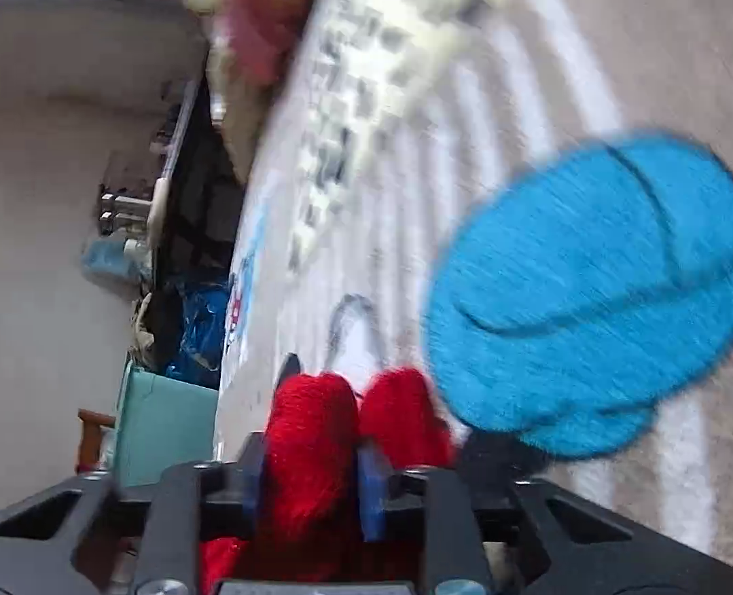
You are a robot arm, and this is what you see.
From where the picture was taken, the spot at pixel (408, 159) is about 21.7 cm away.
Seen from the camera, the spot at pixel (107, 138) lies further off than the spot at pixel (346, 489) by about 186.1 cm.
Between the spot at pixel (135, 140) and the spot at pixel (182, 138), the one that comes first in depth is the spot at pixel (182, 138).
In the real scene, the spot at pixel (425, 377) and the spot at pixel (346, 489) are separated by 5.2 cm, point to point.
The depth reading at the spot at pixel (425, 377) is 15.9 cm.
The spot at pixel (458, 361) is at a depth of 15.4 cm.
